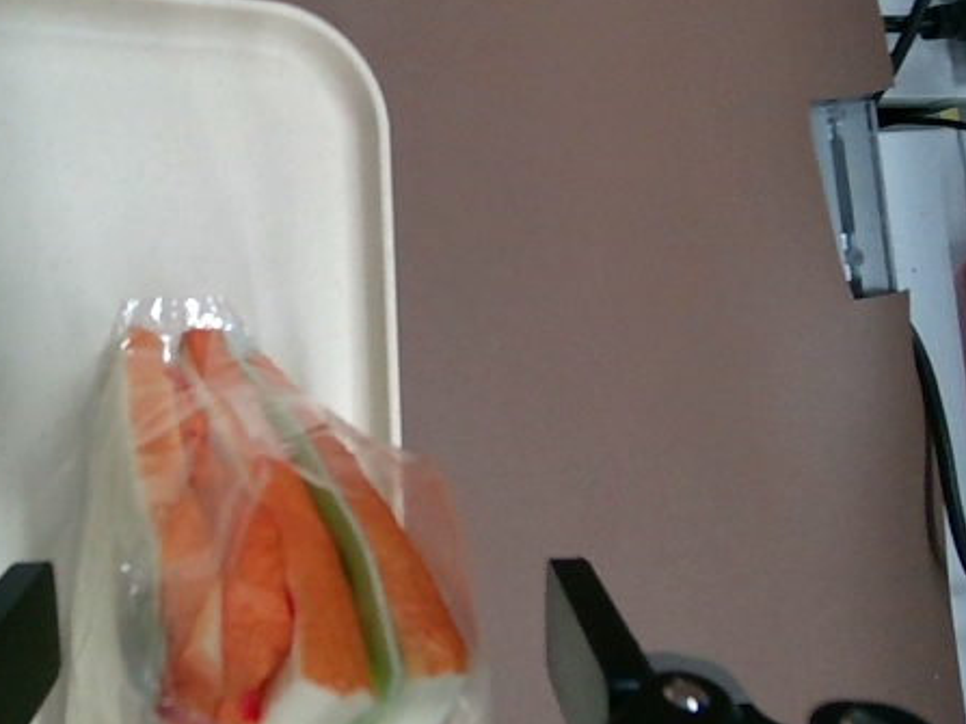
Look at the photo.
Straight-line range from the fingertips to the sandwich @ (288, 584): 2.2 centimeters.
